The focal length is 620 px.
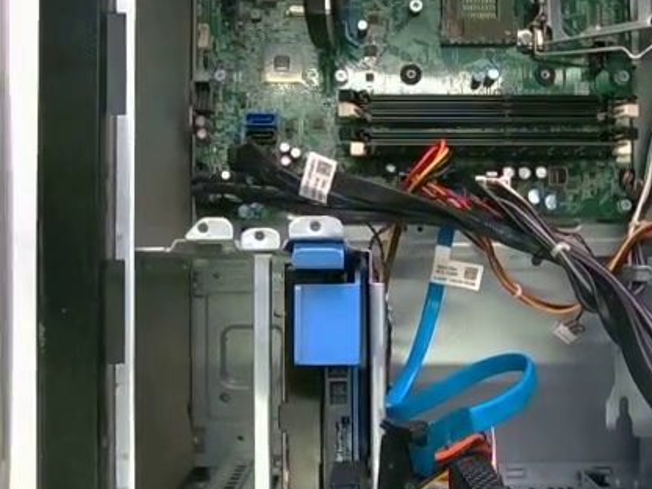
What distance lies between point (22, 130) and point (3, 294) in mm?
96

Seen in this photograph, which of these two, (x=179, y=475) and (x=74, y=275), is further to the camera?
(x=179, y=475)

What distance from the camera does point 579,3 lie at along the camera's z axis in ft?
1.111

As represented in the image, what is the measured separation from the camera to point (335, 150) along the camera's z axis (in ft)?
1.128

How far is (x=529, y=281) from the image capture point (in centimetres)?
34.7

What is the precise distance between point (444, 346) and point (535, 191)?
3.97 inches

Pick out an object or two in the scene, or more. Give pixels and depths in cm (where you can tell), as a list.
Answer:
- blue flat disk wire (505, 405)
- cage (224, 388): 35.6 cm

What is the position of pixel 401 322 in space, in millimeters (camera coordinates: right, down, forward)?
(43, 45, 353)

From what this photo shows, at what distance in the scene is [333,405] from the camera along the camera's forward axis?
20.5cm

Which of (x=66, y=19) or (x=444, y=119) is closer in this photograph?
(x=66, y=19)

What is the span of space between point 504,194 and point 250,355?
167 millimetres

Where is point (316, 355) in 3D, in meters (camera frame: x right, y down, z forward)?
(-0.003, 0.036, 0.201)

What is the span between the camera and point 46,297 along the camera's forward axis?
7.42 inches

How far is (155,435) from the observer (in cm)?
27.5

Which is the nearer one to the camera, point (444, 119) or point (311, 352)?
point (311, 352)

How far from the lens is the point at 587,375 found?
348 millimetres

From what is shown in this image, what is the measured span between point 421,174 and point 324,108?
91mm

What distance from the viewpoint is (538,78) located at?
0.339 m
